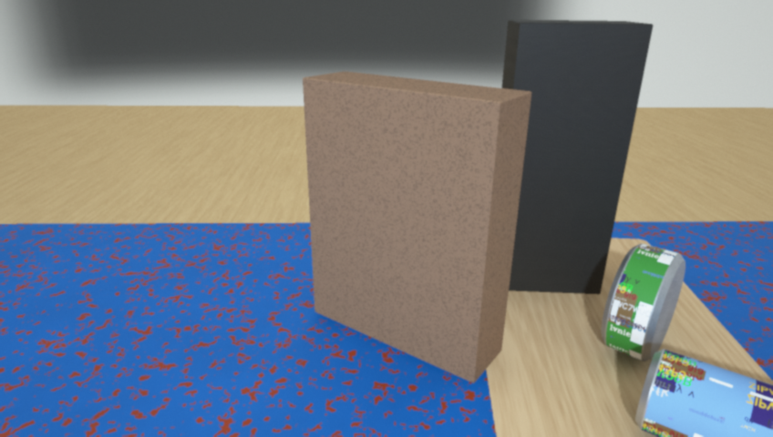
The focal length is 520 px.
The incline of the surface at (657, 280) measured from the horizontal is 38 deg.
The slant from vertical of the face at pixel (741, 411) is 48 deg.
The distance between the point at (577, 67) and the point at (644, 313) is 194 mm.
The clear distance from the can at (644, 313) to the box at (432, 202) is 69 mm.
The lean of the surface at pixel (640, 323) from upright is 7 deg.
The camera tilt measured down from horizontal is 23 deg.
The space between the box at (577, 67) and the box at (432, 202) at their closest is 81 mm.
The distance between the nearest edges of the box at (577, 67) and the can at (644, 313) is 40 mm.
